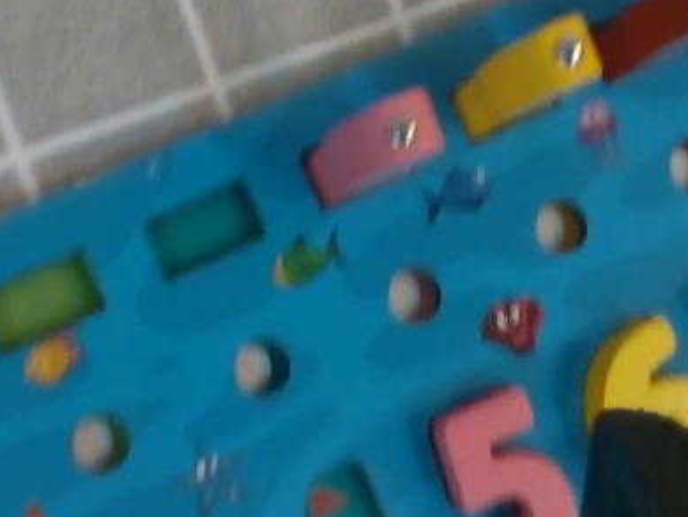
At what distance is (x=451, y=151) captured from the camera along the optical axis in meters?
0.261

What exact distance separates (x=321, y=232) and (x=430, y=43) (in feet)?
0.175

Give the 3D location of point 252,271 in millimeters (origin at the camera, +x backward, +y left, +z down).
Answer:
(-248, 21, 3)

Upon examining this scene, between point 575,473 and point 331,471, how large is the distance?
0.190 ft

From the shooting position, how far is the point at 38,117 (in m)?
0.249

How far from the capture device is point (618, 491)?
10.7 centimetres

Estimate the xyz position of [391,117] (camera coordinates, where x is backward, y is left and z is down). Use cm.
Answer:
(-21.6, -0.9, -2.8)

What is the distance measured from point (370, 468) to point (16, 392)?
82 mm

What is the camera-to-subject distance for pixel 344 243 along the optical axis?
0.831 feet

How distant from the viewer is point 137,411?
240mm

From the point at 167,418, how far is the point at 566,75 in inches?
4.53

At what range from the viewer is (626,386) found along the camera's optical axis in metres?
0.254

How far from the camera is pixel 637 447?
0.346ft

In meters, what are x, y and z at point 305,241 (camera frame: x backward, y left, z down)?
(-0.251, 0.009, -0.004)

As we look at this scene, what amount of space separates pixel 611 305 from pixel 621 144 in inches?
1.58

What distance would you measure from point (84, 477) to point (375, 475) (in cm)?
6.6

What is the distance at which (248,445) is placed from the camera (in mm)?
244

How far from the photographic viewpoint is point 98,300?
9.45 inches
